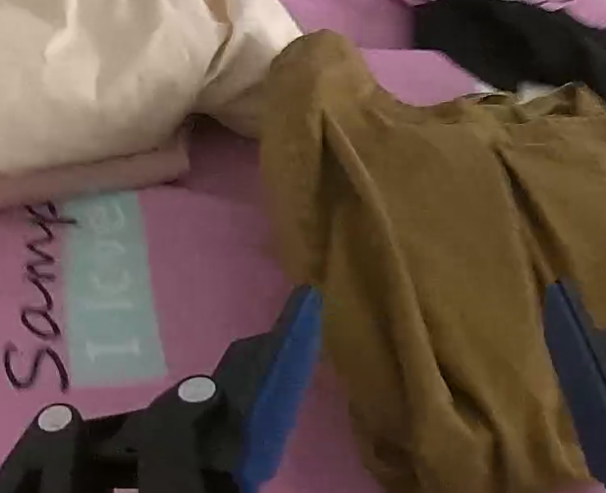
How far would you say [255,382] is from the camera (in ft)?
0.289

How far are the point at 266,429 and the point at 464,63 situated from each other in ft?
1.489

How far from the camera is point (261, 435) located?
0.082m

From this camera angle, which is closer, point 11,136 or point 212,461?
point 212,461

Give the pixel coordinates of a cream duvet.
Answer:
(0,60)

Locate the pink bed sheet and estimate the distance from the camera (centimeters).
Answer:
(230,250), 28.6 centimeters

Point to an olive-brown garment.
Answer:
[509,208]

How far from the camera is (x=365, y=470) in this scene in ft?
0.714

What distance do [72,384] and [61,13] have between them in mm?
200

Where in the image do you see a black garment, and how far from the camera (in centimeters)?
(535,43), 42.9 centimeters

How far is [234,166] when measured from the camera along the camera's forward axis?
1.068ft

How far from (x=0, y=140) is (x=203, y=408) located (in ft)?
0.719

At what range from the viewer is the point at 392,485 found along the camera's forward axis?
0.672ft

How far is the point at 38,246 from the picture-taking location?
26.6 cm

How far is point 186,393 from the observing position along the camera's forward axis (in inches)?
3.28

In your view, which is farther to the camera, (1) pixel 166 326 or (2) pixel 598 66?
(2) pixel 598 66

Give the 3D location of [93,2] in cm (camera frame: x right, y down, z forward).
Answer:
(-13.5, -13.6, 26.1)

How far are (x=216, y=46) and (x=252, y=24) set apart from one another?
28mm

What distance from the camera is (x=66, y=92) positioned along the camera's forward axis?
0.765 feet

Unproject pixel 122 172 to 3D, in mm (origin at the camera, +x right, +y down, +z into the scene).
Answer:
(-108, -39, 283)

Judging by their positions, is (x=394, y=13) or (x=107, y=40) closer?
(x=107, y=40)
